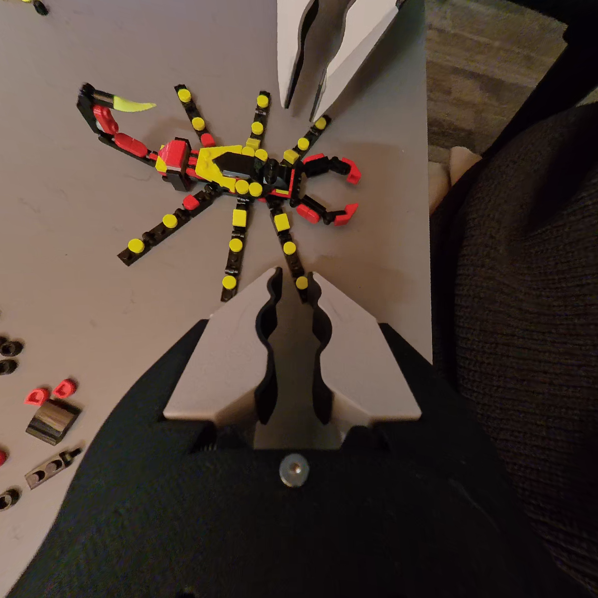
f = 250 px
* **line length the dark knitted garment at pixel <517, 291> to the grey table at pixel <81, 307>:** 25.4 cm
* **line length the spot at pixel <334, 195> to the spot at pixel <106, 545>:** 19.1 cm
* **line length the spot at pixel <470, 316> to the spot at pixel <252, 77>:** 23.3 cm
